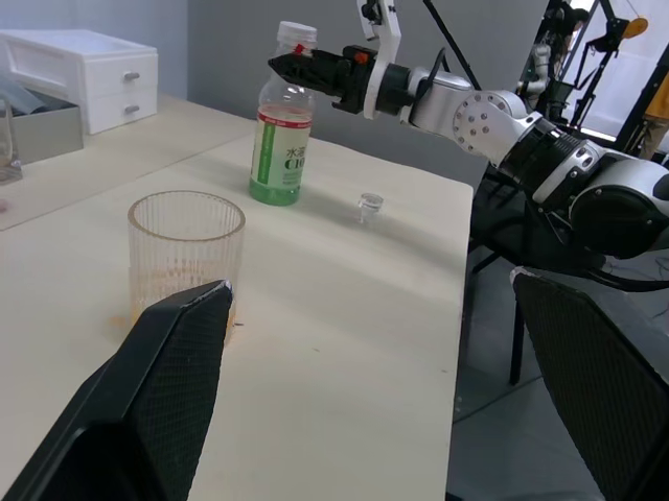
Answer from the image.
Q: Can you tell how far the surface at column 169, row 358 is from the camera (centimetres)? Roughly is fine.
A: 7 centimetres
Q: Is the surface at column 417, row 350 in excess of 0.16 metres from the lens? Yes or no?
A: yes
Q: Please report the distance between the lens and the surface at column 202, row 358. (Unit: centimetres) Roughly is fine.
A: 8 centimetres
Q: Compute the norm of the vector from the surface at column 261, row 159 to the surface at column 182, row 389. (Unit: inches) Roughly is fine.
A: 17 inches
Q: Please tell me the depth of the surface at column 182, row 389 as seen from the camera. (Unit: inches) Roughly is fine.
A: 3 inches
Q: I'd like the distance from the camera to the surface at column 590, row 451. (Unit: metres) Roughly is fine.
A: 0.07 metres
